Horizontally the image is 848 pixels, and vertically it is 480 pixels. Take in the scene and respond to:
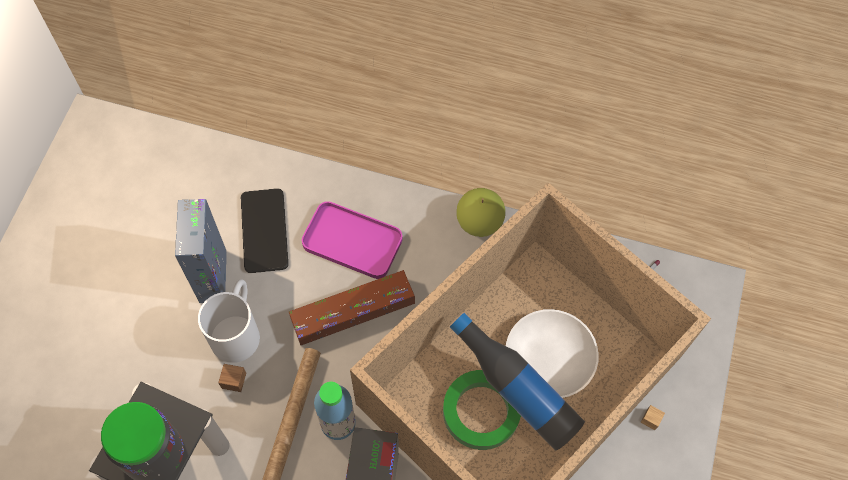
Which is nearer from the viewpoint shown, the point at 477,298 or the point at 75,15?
the point at 477,298

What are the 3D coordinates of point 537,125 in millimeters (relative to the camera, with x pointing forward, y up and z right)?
(2556, 291, 288)

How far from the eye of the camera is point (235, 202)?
1636 mm

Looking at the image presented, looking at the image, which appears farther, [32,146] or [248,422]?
[32,146]

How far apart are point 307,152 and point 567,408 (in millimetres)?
1280

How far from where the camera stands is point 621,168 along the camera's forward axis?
8.225ft

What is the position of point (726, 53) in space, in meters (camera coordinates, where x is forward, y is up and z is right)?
(2.657, 0.493, 0.799)

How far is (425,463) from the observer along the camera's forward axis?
140.2 cm

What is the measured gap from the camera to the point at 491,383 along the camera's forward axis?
1437mm

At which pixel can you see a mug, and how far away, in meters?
(228, 323), 1.544 meters

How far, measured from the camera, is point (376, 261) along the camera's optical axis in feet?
5.224

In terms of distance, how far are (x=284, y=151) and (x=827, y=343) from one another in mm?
1385

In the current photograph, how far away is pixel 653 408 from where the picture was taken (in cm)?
147.7

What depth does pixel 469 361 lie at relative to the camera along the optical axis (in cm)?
152.5

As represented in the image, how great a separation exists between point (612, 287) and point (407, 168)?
1064 millimetres

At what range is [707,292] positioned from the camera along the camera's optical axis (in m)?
1.582

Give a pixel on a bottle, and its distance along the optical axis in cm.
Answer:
(335, 411), 136.2 cm

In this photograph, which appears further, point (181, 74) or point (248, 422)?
point (181, 74)

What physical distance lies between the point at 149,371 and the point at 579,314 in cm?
66.1
